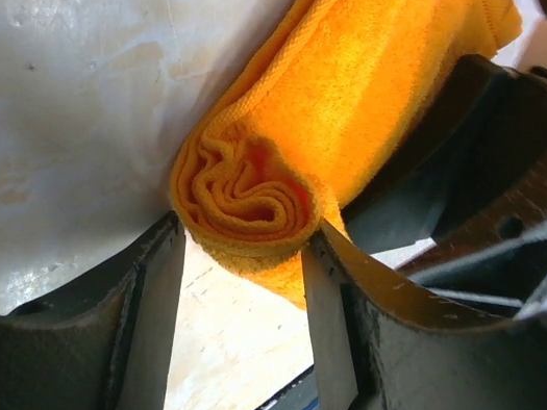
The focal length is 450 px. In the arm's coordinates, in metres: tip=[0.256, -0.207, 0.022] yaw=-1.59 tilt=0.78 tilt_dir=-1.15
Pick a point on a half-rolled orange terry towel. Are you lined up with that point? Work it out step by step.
Half-rolled orange terry towel: at (405, 6)
Going straight down, the gripper lands at: (239, 221)
Error right in the picture: about 0.080 m
Error up in the picture: about 0.058 m
Picture right, in the arm's axes = (cos(yaw), sin(yaw)) = (cos(-1.59), sin(-1.59)) = (-0.019, -1.000)
Picture up, in the arm's axes = (-sin(yaw), cos(yaw)) = (1.000, -0.019)
Move = error right * picture right + error up * picture up = 0.080 * (-0.019, -1.000) + 0.058 * (1.000, -0.019) = (0.056, -0.081) m
Goal = tip + move = (0.256, -0.207) + (0.056, -0.081) = (0.312, -0.288) m
Length of the move = sqrt(0.056^2 + (-0.081)^2) = 0.098 m
Lined up (within 0.02 m)? 0.098 >= 0.02, so no
